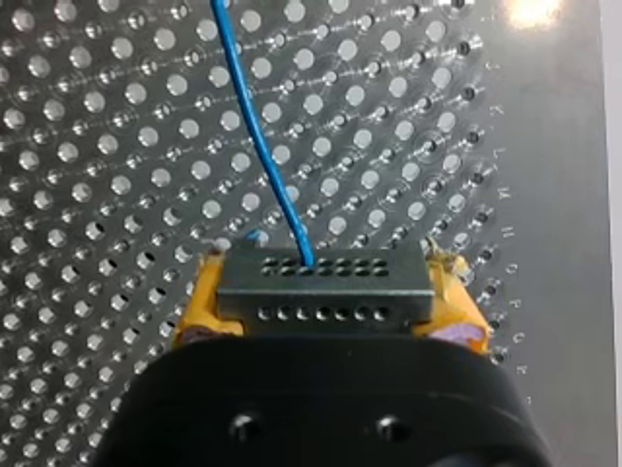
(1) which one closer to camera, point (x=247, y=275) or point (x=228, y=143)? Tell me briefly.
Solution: The nearer one is point (x=247, y=275).
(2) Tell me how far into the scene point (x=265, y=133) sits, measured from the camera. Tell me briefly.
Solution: 27.7 cm, roughly.
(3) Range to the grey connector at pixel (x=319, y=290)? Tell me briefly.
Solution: 11.6 cm from the camera.
